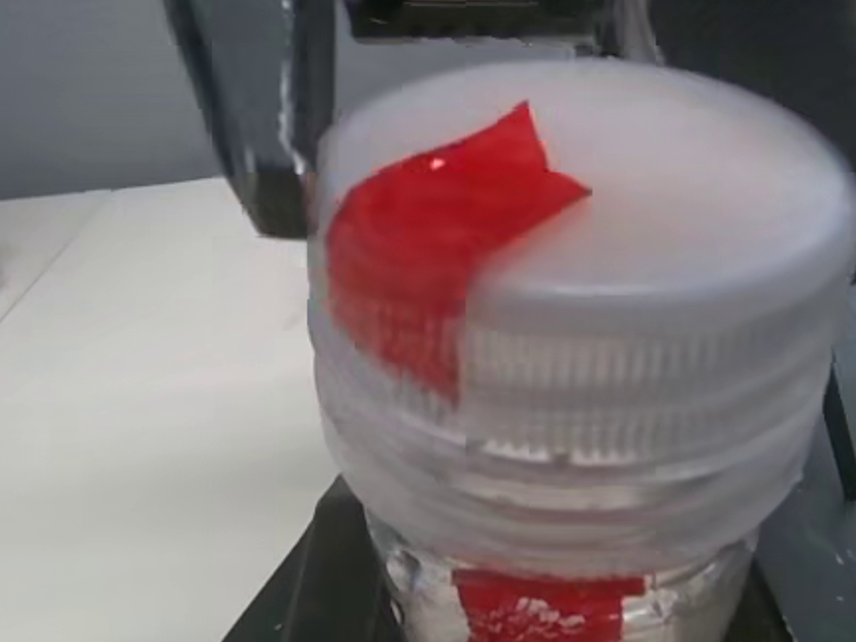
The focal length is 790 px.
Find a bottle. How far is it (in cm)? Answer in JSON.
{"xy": [520, 339], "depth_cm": 5.0}
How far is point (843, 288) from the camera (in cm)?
5.5
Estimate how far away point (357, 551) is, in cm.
6.5
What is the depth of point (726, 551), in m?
0.058
